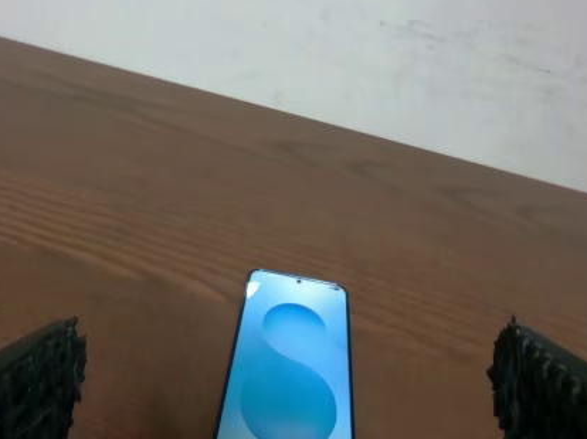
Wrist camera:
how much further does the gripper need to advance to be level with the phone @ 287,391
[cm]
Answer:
11.3 cm.
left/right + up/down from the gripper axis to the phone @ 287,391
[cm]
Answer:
0.3 cm to the left, then 15.0 cm down.
